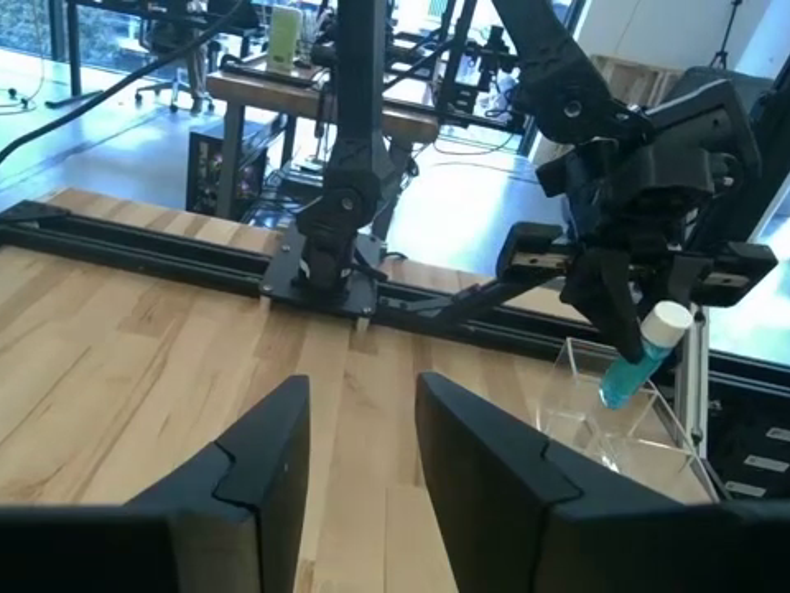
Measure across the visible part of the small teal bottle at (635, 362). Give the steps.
True span ~ 8.5 cm
Edges: (604, 404), (680, 305)
Span in pixels = sqrt((680 - 604)**2 + (404 - 305)**2) = 125 px
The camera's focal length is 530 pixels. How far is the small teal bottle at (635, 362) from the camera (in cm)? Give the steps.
Distance from the camera = focal length * true span / span in pixels = 530 * 8.5 / 125 = 36.0 cm
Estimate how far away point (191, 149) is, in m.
2.445
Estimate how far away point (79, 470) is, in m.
0.363
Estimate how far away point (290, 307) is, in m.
0.589
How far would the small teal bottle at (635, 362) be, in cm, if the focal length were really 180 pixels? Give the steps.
Distance from the camera = focal length * true span / span in pixels = 180 * 8.5 / 125 = 12.2 cm
